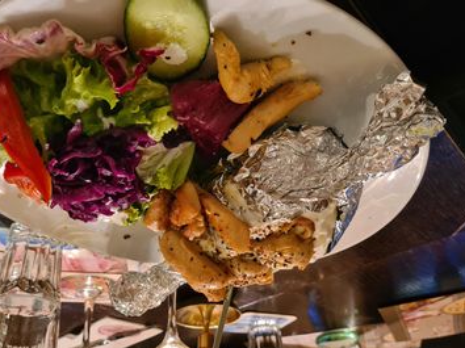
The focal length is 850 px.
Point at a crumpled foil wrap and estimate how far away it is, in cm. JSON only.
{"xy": [305, 177], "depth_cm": 54.2}
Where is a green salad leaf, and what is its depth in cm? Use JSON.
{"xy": [87, 99], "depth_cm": 51.4}
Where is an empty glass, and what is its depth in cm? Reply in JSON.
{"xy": [22, 310], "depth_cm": 62.6}
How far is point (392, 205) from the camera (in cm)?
64.0
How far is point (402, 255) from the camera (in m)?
0.759
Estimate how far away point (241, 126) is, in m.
0.550
